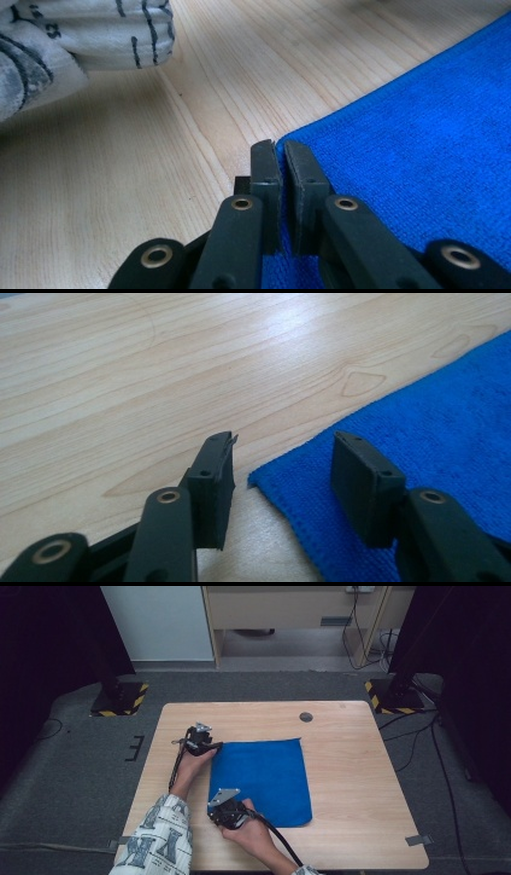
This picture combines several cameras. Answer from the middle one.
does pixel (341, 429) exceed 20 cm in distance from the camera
nope
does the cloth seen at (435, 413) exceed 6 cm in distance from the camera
yep
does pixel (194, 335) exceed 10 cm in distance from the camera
yep
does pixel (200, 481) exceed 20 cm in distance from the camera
nope
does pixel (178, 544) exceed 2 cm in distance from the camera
yep
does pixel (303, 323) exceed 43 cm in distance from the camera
nope
